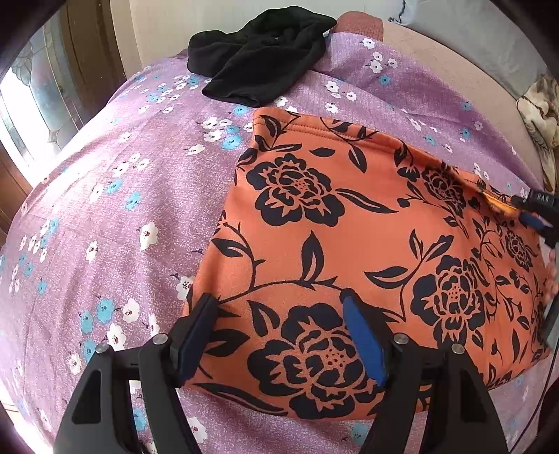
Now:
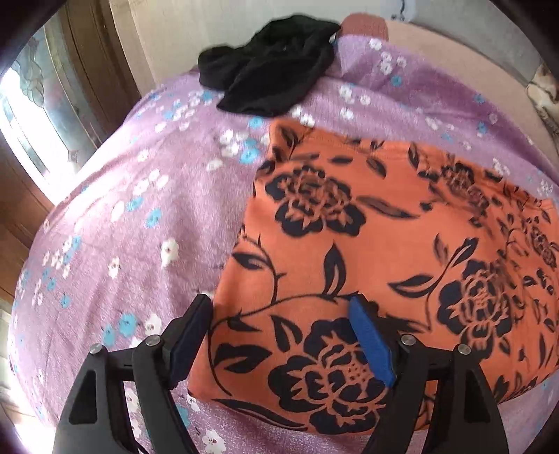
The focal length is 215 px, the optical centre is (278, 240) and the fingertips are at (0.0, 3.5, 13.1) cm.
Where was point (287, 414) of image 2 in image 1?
[267, 398]
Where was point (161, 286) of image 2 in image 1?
[139, 271]
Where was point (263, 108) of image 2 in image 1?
[249, 96]
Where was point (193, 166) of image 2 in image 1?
[175, 149]
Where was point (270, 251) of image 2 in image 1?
[250, 238]
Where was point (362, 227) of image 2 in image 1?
[340, 218]
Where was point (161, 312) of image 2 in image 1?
[139, 297]
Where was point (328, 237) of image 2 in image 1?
[307, 226]
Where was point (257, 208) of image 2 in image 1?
[238, 195]
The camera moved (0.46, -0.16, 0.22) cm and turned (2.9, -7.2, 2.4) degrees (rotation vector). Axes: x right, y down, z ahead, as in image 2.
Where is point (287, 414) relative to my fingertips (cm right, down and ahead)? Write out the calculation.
In image 1: (267, 398)
Lens distortion: too large to triangulate
Depth by eye ≈ 8.2 cm
Right of the camera ≈ 0.5 cm
Down from the camera ≈ 8.8 cm
From the fingertips = (right, down, depth) - fingertips = (0.5, 8.8, 8.2) - (0.0, 3.5, 13.1) = (0.5, 5.3, -4.9) cm
Between the fingers? no
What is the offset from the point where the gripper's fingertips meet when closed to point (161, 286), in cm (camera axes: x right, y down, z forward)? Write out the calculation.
In image 1: (139, 271)
Lens distortion: too large to triangulate
Depth by eye ≈ 15.0 cm
Right of the camera ≈ -9.3 cm
Down from the camera ≈ 3.7 cm
From the fingertips = (right, down, depth) - fingertips = (-9.3, 3.7, 15.0) - (0.0, 3.5, 13.1) = (-9.3, 0.2, 1.9) cm
Between the fingers? no
